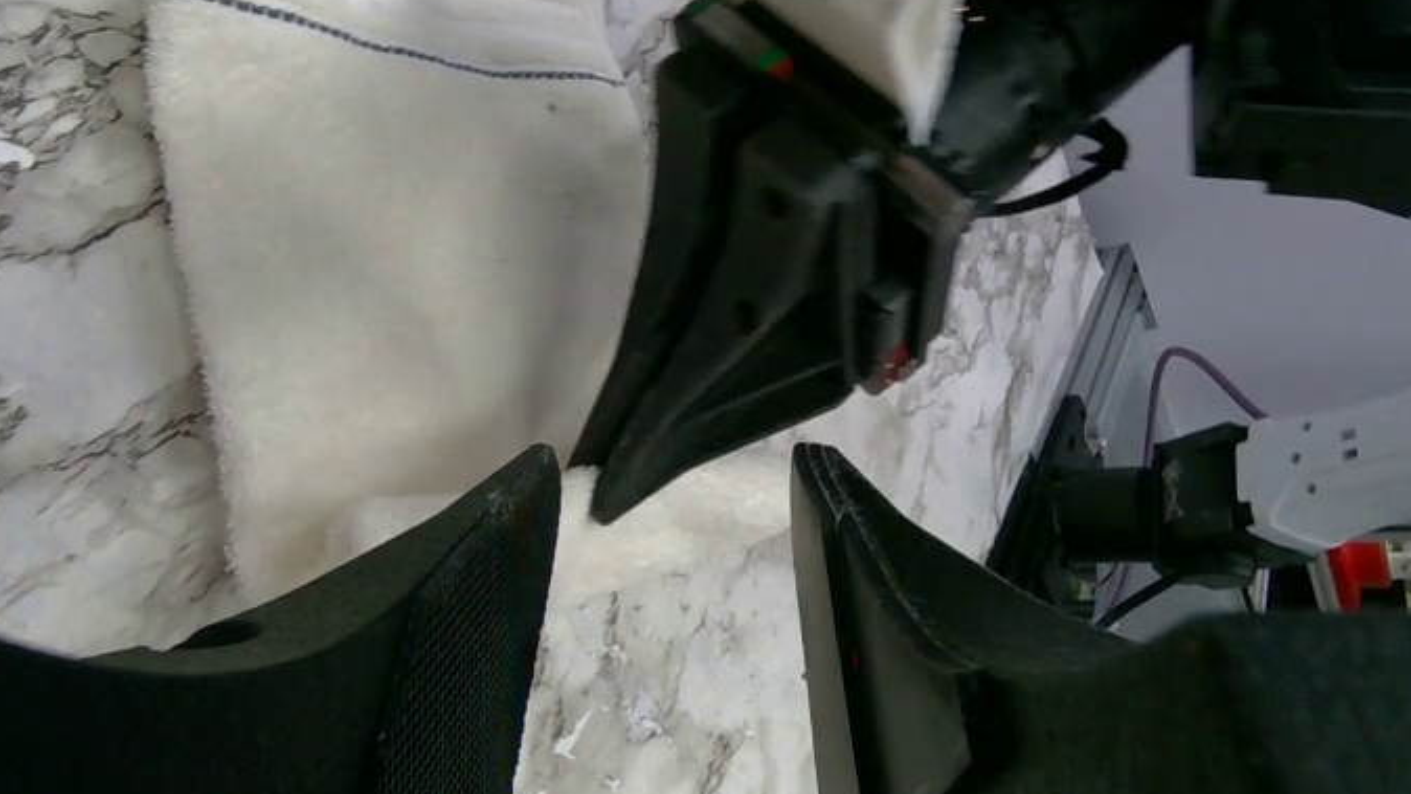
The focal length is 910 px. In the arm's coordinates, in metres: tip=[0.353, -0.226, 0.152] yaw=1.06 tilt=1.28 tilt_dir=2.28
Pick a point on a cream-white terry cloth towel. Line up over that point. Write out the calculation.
Cream-white terry cloth towel: at (398, 128)
Going straight down, the gripper lands at: (322, 502)
Error right in the image: about 0.011 m
Error up in the image: about 0.107 m
Image right, in the arm's axes = (cos(yaw), sin(yaw)) = (cos(1.06), sin(1.06)) = (0.489, 0.872)
Image up, in the arm's axes = (-sin(yaw), cos(yaw)) = (-0.872, 0.489)
Move = error right * image right + error up * image up = 0.011 * (0.489, 0.872) + 0.107 * (-0.872, 0.489) = (-0.088, 0.062) m
Goal = tip + move = (0.353, -0.226) + (-0.088, 0.062) = (0.265, -0.164) m
Length of the move = sqrt((-0.088)^2 + 0.062^2) = 0.108 m
Lined up already (within 0.02 m)? 0.108 >= 0.02, so no
